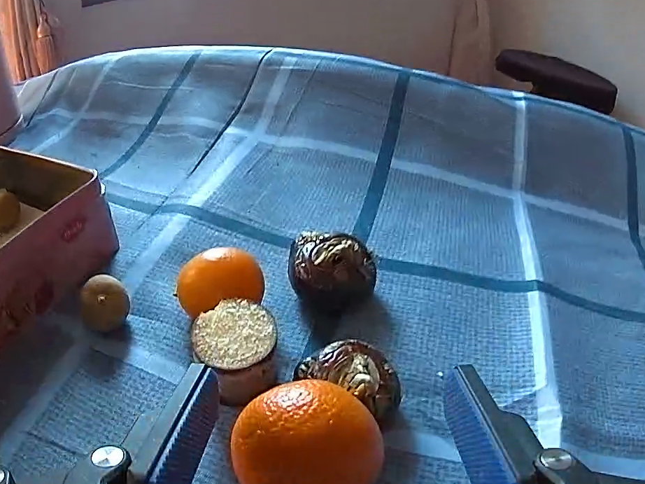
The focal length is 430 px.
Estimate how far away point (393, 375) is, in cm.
15.7
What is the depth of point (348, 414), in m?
0.118
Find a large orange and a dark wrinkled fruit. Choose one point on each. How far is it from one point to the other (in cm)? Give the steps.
Large orange: pixel (306, 445), depth: about 11.1 cm
Dark wrinkled fruit: pixel (333, 271), depth: about 19.7 cm
Difference across the image: about 4.6 cm
Depth difference = 19.7 - 11.1 = 8.6 cm
Distance = sqrt(difference across the image^2 + depth difference^2) = sqrt(4.6^2 + 8.6^2) = 9.8 cm
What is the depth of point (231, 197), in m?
0.271
